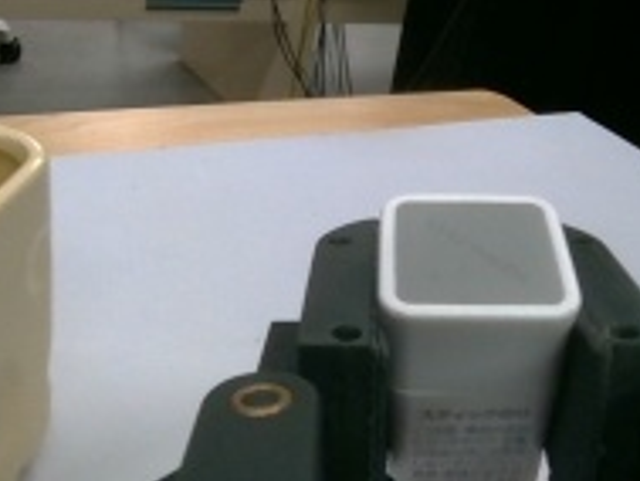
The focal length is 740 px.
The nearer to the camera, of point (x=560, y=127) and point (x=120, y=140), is point (x=120, y=140).
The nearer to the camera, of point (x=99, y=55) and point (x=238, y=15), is point (x=238, y=15).
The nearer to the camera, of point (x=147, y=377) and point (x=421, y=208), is point (x=421, y=208).
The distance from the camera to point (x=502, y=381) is 3.4 in.
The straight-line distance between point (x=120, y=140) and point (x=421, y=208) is 16.6 in.
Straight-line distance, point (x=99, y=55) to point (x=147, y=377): 76.9 in.
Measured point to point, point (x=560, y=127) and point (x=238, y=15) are 43.6 in apart.
